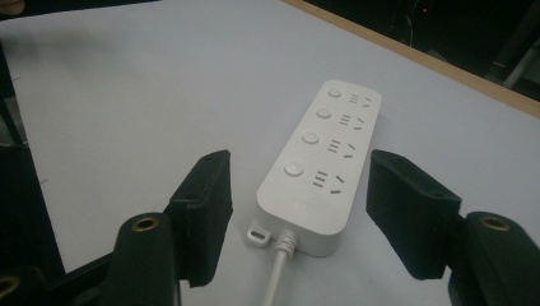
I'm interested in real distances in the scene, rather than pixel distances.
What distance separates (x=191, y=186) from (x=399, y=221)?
6.1 cm

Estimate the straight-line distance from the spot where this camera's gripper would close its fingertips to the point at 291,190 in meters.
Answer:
0.10

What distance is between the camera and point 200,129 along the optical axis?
29.6 centimetres

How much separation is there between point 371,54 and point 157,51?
1.128 feet

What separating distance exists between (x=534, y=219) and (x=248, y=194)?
0.25m

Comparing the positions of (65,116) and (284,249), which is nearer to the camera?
(284,249)

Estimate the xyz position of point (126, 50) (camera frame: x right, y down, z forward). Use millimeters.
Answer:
(-215, -154, 413)

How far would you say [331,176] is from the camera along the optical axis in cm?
21.8

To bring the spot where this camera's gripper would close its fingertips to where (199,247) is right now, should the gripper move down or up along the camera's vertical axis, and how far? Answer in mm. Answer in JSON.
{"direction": "down", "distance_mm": 18}

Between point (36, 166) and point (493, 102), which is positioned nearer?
point (36, 166)

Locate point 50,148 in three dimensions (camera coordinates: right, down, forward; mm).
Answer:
(-209, -4, 261)

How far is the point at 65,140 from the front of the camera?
270 millimetres

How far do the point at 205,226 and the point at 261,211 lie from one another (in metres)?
0.13

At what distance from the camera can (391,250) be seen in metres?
0.21

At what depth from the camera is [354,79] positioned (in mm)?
398

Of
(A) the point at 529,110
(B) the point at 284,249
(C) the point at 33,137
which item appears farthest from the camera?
(A) the point at 529,110

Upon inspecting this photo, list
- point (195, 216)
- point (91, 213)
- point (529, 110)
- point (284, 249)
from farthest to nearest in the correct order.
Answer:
point (529, 110), point (91, 213), point (284, 249), point (195, 216)

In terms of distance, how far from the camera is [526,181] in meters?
0.28

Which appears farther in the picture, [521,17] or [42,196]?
[521,17]

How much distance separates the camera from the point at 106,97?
0.33 metres

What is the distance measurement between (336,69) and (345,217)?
28.4cm

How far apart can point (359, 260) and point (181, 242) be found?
0.17 metres

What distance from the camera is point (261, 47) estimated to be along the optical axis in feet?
1.48

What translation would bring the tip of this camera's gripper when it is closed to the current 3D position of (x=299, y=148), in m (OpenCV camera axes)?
(0.017, -0.010, 0.127)

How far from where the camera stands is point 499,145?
315mm

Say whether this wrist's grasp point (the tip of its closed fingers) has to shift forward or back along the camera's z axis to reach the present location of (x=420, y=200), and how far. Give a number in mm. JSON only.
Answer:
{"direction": "back", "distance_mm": 39}

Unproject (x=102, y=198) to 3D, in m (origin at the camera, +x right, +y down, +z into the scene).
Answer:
(-0.137, 0.037, 0.226)
